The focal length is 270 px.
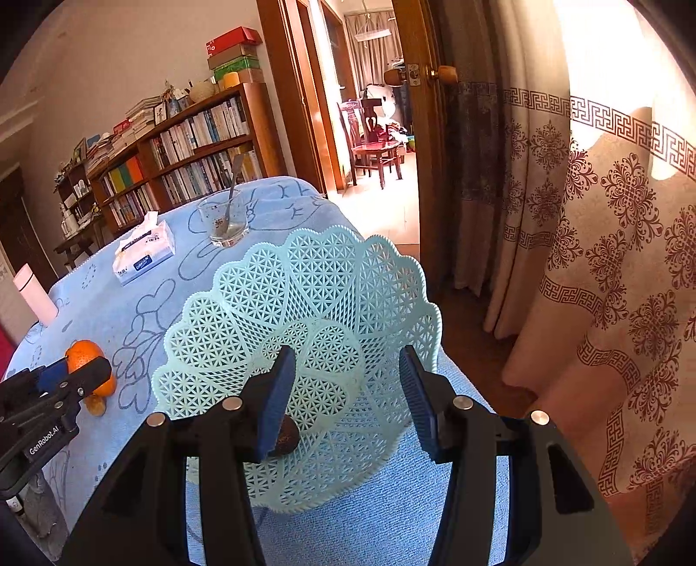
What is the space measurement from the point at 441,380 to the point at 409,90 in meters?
0.626

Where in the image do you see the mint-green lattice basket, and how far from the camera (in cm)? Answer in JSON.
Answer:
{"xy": [321, 278], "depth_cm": 23.2}

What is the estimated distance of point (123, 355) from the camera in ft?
0.796

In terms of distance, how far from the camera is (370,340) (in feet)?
0.638

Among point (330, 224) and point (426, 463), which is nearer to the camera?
point (426, 463)

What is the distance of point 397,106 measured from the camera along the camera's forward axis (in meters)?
3.569

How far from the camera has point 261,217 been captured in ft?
1.399

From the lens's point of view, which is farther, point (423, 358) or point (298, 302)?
point (298, 302)

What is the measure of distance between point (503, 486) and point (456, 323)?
0.976 m

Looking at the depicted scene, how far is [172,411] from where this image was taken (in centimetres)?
15.2

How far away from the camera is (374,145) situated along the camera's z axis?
2.610 m

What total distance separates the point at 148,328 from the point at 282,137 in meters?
1.274

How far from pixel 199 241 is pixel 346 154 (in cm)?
245.2

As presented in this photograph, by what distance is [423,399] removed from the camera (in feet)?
0.265

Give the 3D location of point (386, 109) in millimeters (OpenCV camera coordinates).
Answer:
(461, -1901, 2430)

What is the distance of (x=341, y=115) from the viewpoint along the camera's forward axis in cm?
230.8

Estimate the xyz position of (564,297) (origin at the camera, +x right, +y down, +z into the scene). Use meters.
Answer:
(0.497, 0.028, 0.451)

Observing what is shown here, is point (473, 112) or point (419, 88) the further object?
point (473, 112)
